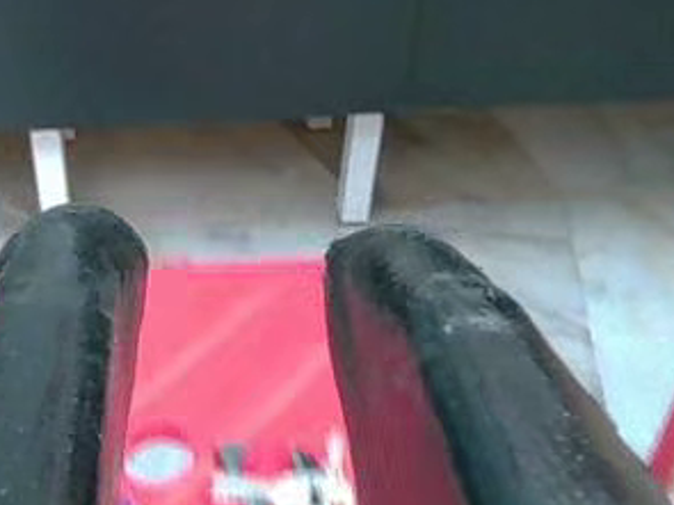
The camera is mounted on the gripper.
- How much distance separates the camera from the point at x=412, y=202?
- 1.303 meters
- How much distance separates the camera from the point at x=503, y=51?
- 1.043 meters
- How much distance separates the camera from the point at x=318, y=206?
- 1.284 meters
- How much distance separates the camera from the point at x=348, y=305?
- 0.093 meters
- How much distance separates the camera from the point at x=279, y=359?
- 0.428 meters
